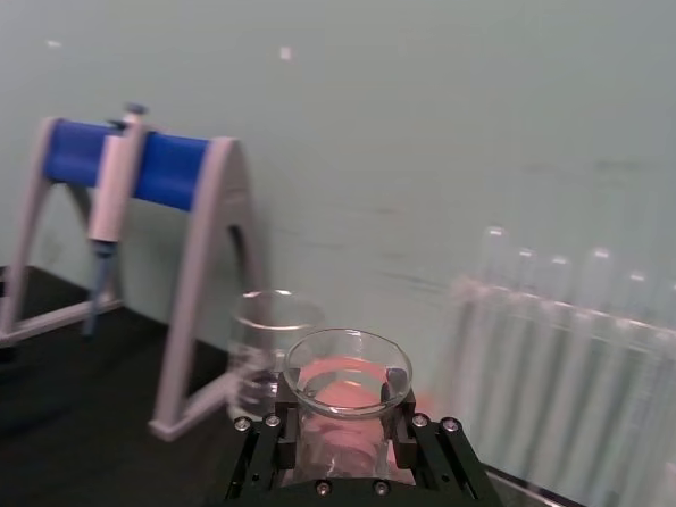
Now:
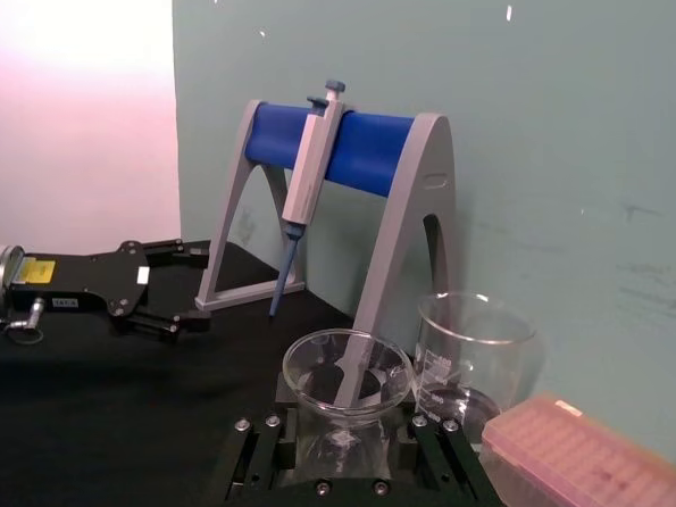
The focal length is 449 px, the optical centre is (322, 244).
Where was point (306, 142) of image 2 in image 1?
[109, 161]
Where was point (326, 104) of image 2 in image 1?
[126, 125]
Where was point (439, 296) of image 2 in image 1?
[247, 295]
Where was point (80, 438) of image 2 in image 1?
out of view
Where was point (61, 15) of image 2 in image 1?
out of view
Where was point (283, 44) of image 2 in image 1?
[77, 58]
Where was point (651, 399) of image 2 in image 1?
[408, 352]
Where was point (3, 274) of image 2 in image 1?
out of view
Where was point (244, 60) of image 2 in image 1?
[32, 70]
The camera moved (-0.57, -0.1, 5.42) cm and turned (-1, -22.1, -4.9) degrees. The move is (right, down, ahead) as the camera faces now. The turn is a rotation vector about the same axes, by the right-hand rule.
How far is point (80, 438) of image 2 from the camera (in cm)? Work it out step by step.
Same point in image 1: out of view, so can't triangulate
Depth ≈ 36.1 cm
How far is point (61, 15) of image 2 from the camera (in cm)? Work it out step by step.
Same point in image 1: out of view, so can't triangulate
Depth ≈ 85.0 cm
